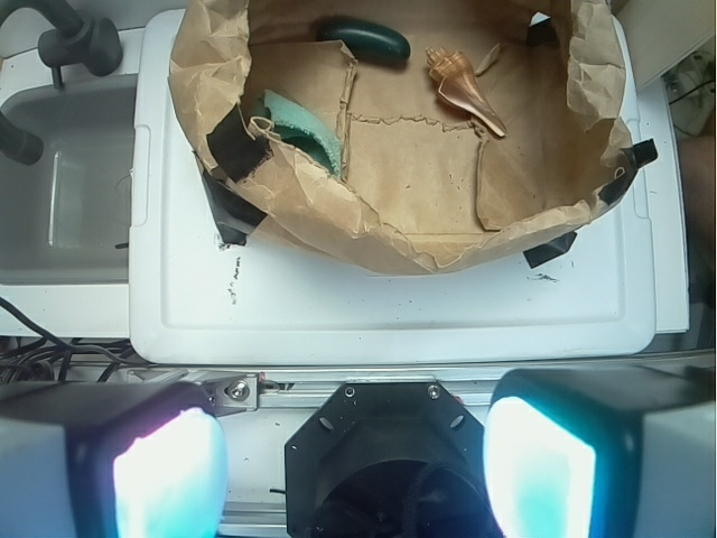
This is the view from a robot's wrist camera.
For this image, determine the depth of the white lid at x=381, y=308. (Unit: cm) Answer in JSON.
Answer:
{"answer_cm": 28.5}
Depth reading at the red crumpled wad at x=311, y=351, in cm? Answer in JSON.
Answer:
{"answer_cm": null}
